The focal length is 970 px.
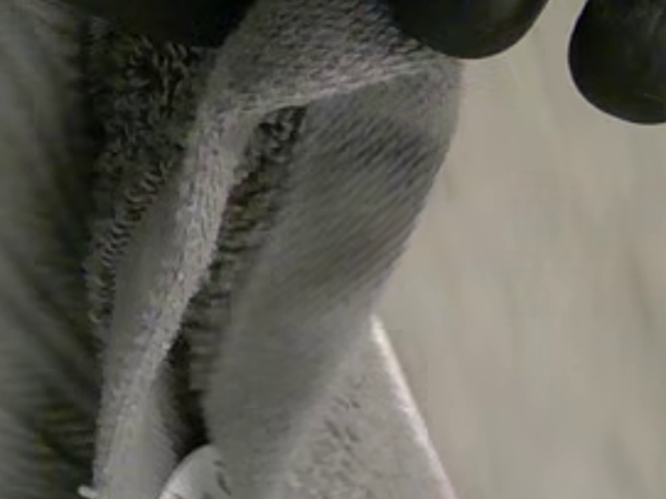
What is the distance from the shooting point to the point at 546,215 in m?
0.580

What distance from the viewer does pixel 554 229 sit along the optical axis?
580mm

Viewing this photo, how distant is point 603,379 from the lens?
22.90 inches

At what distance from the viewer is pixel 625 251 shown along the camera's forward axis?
56.6 cm

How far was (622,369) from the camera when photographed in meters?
0.576

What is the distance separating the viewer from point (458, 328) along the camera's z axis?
0.611 metres

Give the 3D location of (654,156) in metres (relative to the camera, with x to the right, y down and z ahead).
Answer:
(0.185, -0.054, 0.551)

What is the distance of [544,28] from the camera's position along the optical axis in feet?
1.848

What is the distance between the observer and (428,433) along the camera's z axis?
627mm

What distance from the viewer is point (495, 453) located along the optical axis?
61.3 centimetres
